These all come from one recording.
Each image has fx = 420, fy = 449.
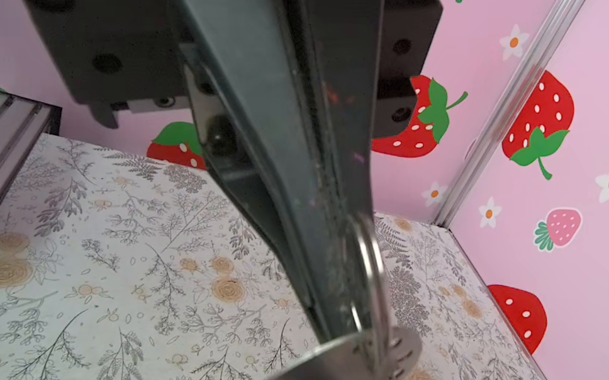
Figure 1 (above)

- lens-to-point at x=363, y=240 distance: 84 mm
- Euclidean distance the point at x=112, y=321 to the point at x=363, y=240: 433 mm
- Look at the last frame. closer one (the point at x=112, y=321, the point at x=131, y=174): The point at x=112, y=321
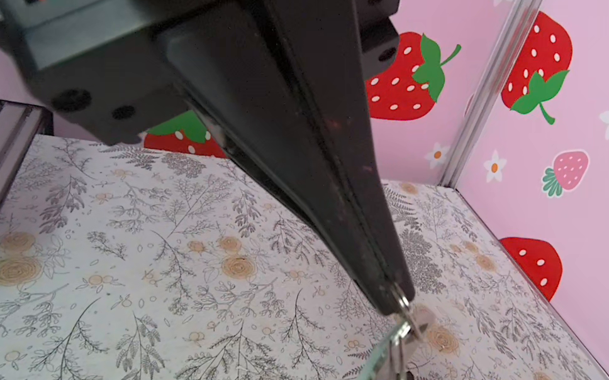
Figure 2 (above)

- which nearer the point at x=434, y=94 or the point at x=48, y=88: The point at x=48, y=88
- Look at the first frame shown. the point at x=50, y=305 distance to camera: 454 mm
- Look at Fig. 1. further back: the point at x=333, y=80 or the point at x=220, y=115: The point at x=220, y=115
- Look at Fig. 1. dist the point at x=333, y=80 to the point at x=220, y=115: 42 mm
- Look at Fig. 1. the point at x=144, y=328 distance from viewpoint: 461 mm
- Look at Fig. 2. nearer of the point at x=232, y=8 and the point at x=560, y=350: The point at x=232, y=8
